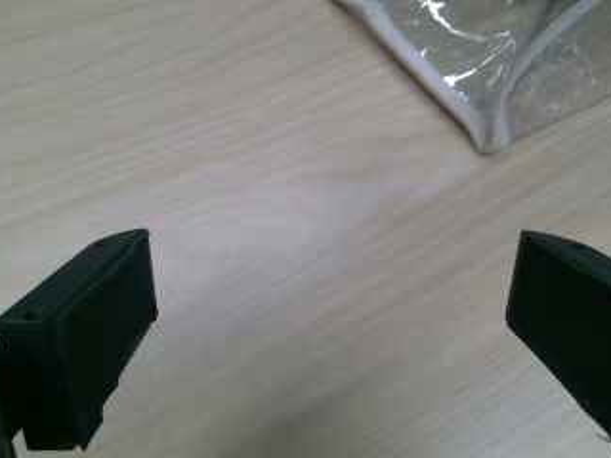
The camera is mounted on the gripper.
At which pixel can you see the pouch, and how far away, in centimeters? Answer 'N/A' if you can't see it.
[501, 94], 20 cm
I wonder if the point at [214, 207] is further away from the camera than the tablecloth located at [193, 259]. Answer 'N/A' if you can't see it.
N/A
